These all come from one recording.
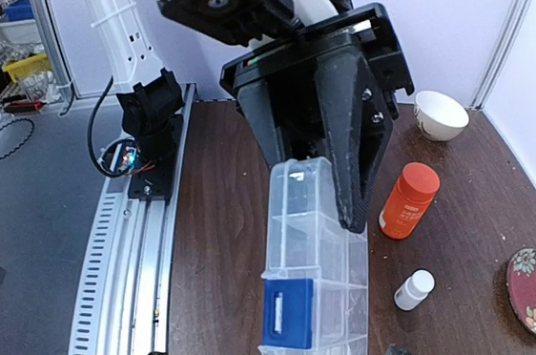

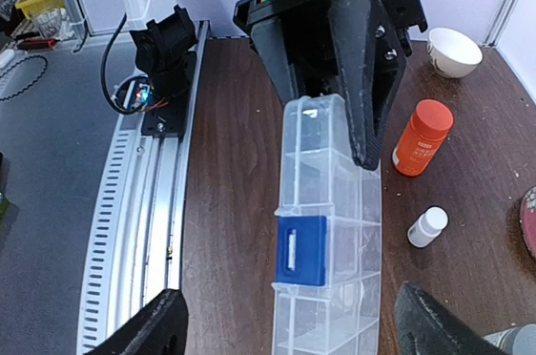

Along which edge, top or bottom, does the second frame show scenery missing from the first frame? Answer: Bottom.
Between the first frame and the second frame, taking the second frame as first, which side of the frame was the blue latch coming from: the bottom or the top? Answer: The top.
